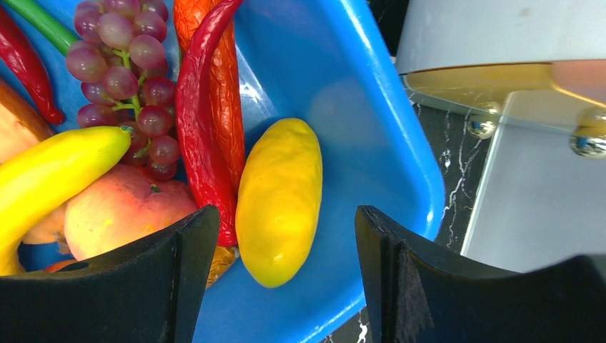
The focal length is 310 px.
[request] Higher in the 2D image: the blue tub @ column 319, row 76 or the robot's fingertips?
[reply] In the 2D image, the blue tub @ column 319, row 76 appears higher than the robot's fingertips.
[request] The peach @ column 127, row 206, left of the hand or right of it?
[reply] Left, judging by the image.
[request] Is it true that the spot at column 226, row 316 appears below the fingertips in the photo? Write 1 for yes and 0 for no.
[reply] 1.
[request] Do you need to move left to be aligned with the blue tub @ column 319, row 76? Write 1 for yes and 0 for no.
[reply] 0
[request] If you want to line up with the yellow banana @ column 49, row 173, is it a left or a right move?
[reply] Left, as far as I can tell.
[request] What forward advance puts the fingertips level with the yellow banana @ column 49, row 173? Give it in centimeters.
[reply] 2.2 centimeters ahead.
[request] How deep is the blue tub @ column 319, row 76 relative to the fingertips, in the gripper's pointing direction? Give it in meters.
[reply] Approx. 0.068 meters.
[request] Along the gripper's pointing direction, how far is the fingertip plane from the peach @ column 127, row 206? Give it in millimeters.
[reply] About 16 millimeters, forward only.
